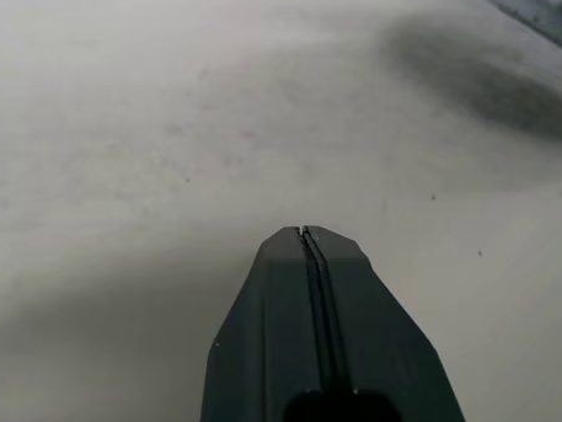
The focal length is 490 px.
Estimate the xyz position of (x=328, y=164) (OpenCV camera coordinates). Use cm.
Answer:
(1.4, -1.4, 14.2)

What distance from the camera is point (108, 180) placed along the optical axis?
12.9 centimetres

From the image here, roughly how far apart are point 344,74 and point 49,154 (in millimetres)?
102

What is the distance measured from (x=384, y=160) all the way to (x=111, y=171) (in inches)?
3.08

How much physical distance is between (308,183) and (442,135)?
0.052 meters

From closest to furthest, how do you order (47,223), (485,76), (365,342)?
(365,342) < (47,223) < (485,76)

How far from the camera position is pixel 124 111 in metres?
0.149

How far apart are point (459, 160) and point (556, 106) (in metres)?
0.056

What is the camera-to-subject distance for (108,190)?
0.127 m

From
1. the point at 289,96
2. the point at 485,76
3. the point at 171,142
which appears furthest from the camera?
the point at 485,76

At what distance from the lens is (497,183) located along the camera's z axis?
14.6cm

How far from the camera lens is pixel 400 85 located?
0.570 ft

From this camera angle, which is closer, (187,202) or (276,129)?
(187,202)

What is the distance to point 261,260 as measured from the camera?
82mm

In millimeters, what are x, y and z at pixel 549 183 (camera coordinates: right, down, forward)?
(80, -8, 149)

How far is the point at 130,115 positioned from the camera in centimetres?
14.8

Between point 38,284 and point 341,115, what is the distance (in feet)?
0.333

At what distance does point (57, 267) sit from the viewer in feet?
0.357

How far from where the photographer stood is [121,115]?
14.8cm

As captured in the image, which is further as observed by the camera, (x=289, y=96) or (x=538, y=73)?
(x=538, y=73)

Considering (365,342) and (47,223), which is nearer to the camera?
(365,342)

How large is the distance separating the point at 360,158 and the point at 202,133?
0.048 m

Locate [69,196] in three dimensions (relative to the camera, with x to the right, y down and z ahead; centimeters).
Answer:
(-5.5, -0.4, 12.4)
